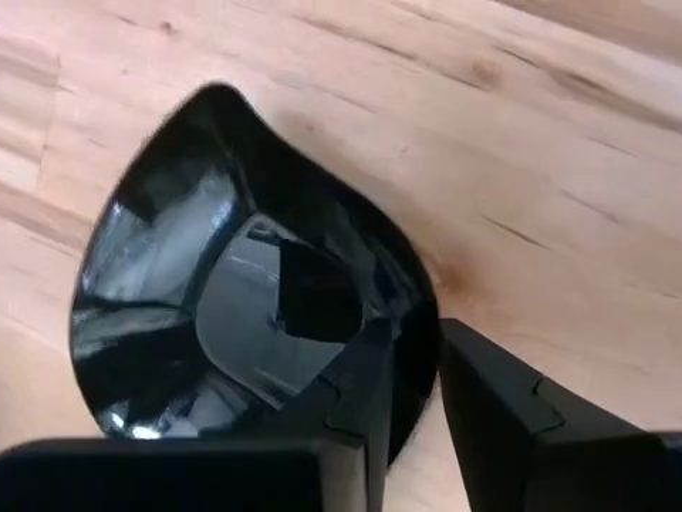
Operator: Please tell me whether the surface at <641, 123> or the surface at <81, 174> is farther from the camera.
Robot: the surface at <81, 174>
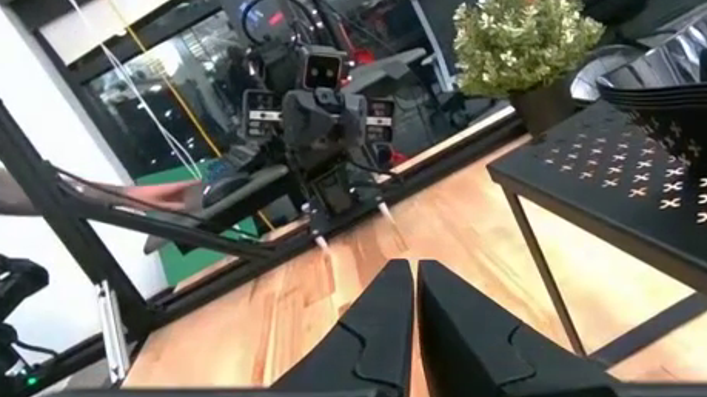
Operator: Please tell me whether the surface at <248, 60> or the surface at <351, 6> is farther from the camera.
Robot: the surface at <351, 6>
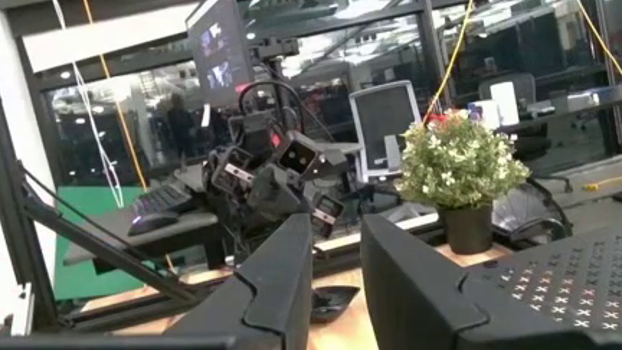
Operator: Please tell me whether the surface at <529, 124> or the surface at <174, 85> is farther from the camera.
Robot: the surface at <174, 85>
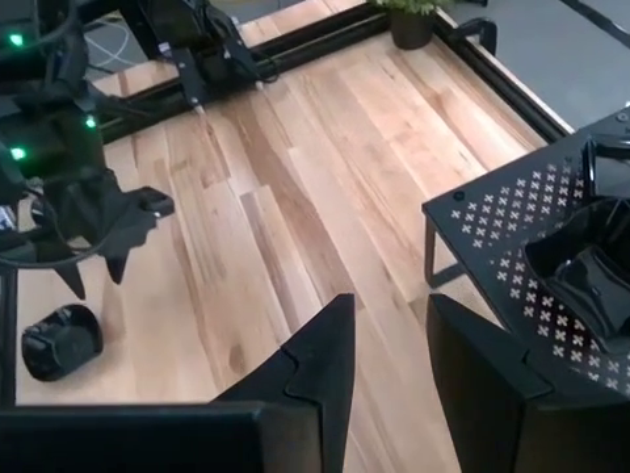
Operator: Please tell me whether the surface at <381, 146> or the surface at <575, 172> is farther from the camera.
Robot: the surface at <381, 146>
